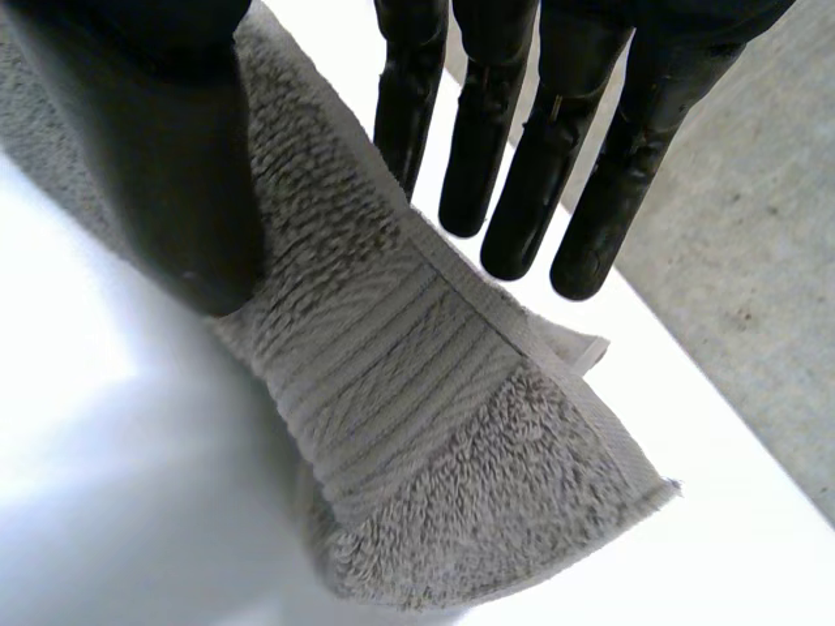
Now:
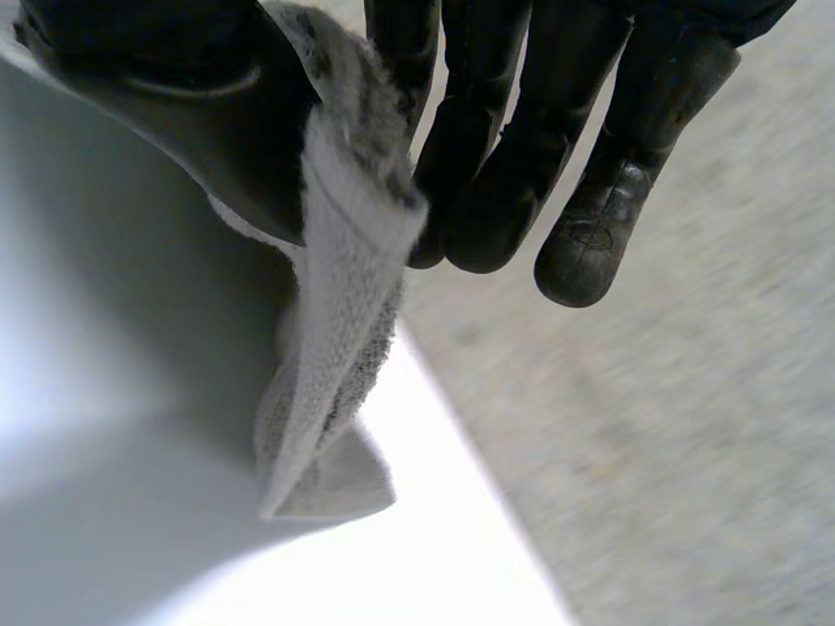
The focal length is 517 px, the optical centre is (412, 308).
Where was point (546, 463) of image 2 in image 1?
out of view
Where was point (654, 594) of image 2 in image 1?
out of view
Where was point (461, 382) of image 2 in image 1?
[739, 371]
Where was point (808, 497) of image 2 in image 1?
out of view
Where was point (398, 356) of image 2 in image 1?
[665, 349]
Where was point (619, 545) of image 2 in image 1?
out of view
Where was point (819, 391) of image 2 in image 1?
out of view
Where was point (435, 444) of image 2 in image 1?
[727, 440]
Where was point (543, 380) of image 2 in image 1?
out of view
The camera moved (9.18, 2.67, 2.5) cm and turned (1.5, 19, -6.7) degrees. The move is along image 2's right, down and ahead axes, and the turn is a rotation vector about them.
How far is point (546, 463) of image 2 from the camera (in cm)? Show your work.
Same point in image 1: out of view, so can't triangulate
Estimated depth ≈ 60.4 cm
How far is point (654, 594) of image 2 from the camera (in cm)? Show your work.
Same point in image 1: out of view, so can't triangulate
Estimated depth ≈ 56.0 cm
